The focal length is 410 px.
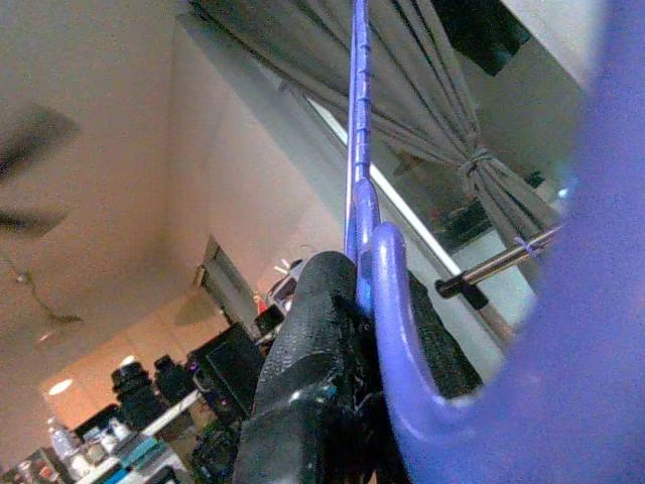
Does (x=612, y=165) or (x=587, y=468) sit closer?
(x=587, y=468)

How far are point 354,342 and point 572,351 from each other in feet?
0.10

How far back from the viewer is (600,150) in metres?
0.08

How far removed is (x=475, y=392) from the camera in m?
0.06

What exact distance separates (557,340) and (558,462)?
0.58 inches

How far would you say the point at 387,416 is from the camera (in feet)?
0.20

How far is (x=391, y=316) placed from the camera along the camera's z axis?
0.203ft

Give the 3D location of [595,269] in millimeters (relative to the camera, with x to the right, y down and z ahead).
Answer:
(32, 4, 48)

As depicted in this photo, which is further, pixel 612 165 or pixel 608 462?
pixel 612 165

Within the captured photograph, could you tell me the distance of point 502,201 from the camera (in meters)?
1.20

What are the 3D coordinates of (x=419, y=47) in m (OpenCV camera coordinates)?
(0.306, -0.600, 1.268)

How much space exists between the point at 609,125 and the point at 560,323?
0.07 meters

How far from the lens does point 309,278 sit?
7.7cm

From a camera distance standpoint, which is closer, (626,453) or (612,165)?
(626,453)

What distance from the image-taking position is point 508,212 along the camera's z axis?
3.923ft

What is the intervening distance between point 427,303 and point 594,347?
3.0 centimetres

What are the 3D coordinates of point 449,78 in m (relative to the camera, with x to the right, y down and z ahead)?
(0.396, -0.499, 1.254)

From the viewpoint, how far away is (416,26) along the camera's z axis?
1.22m

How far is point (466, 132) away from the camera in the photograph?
1.28 metres
